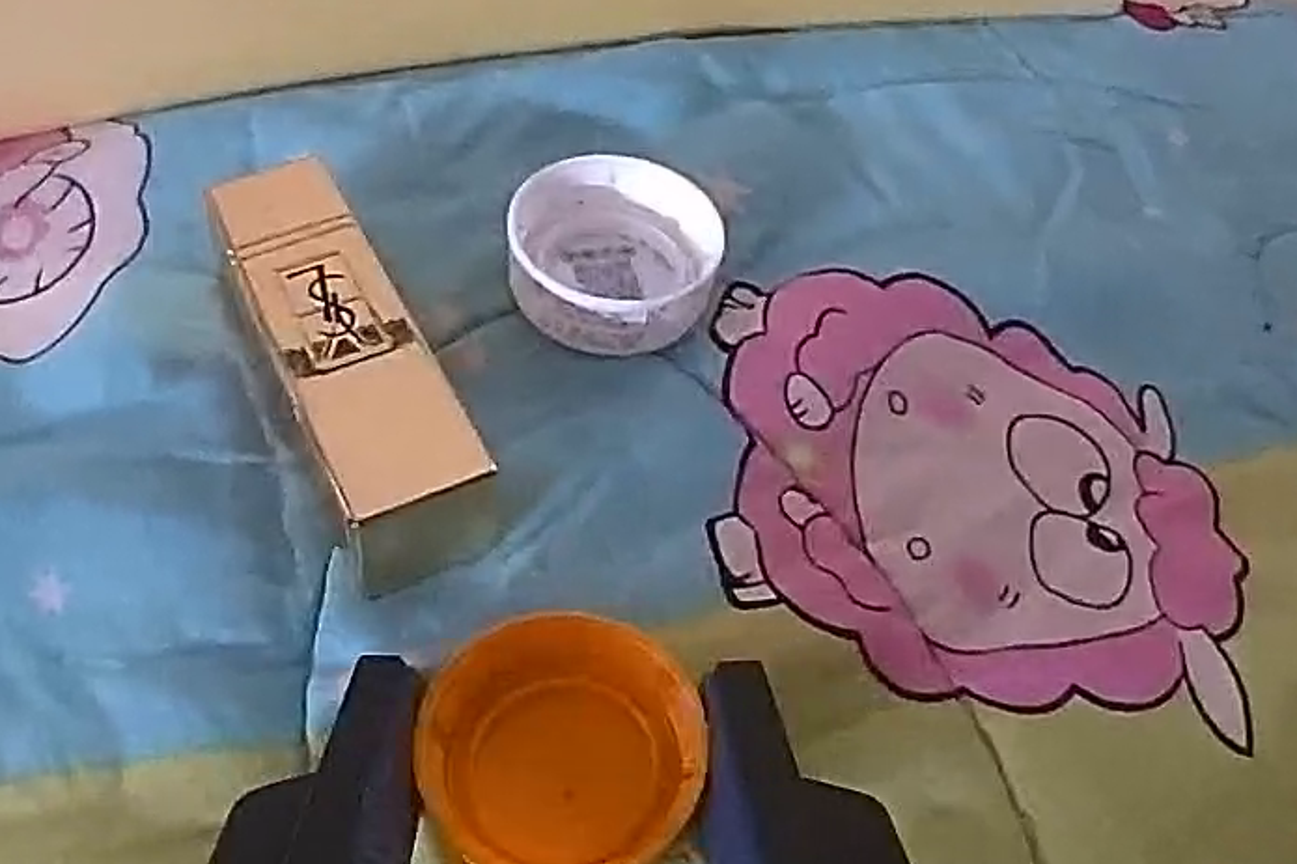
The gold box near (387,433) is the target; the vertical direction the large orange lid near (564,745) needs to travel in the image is up.
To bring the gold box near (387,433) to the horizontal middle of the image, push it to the right.
